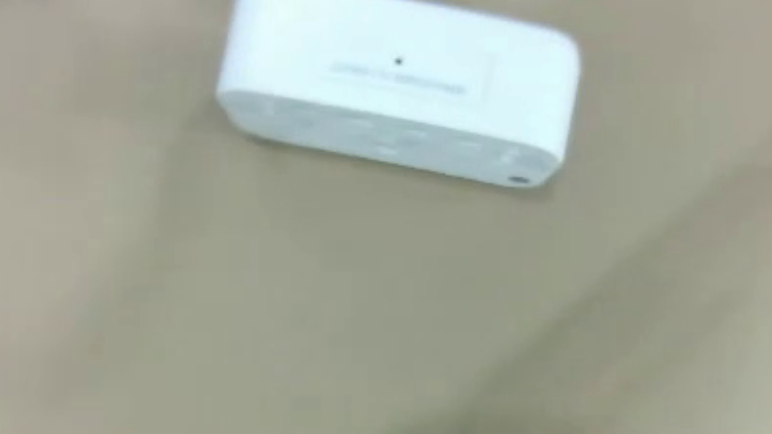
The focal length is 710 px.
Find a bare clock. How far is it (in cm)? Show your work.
Location: (397, 82)
Endpoints: (226, 47), (573, 115)
Span in pixels = √((573 - 226)² + (115 - 47)²) = 354 px
Physical span ≈ 13.3 cm
Depth = focal length · physical span / span in pixels = 710 · 13.3 / 354 = 26.7 cm
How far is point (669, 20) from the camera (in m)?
0.328
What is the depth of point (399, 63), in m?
0.248
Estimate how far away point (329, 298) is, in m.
0.312
